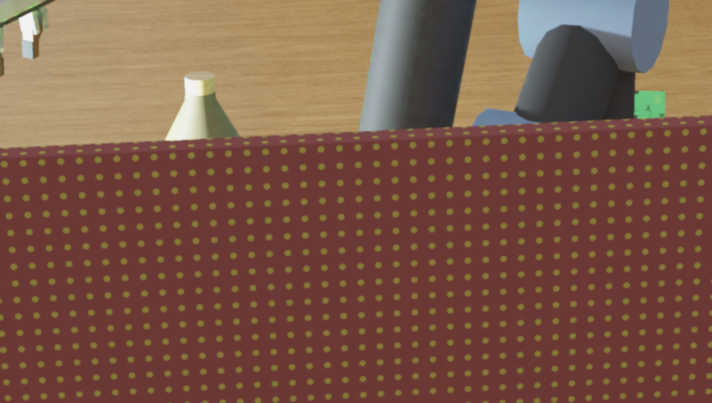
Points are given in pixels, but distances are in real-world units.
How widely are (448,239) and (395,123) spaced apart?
0.401m

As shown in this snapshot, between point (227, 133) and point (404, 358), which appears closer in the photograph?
point (404, 358)

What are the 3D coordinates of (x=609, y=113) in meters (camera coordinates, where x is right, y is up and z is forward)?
(0.211, 0.073, 1.665)

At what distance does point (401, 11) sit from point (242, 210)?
16.56 inches

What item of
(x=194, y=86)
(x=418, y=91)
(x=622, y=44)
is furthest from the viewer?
(x=194, y=86)

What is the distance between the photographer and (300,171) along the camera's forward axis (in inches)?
52.36

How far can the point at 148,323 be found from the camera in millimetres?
1362

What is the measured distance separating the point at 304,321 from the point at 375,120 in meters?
0.417

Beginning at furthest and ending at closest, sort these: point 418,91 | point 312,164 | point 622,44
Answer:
1. point 418,91
2. point 622,44
3. point 312,164

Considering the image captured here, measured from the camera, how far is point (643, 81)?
4.844 meters

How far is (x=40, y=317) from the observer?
1.355 metres

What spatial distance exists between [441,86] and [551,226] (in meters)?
0.396

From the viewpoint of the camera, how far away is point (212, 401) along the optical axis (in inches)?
54.65

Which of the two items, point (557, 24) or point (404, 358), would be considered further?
point (557, 24)

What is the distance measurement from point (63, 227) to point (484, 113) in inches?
16.92

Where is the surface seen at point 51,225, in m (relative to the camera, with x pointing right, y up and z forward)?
(-0.202, -0.016, 1.330)

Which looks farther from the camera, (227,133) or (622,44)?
(227,133)

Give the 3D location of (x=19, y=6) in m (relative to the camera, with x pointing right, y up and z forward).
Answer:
(-0.323, 0.188, 1.923)

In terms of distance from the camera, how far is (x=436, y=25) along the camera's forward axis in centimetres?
170.2

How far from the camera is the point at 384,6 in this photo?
172.1cm

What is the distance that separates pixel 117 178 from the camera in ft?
4.337

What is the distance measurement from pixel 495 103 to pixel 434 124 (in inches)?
117.49

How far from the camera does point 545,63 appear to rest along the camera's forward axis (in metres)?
1.625
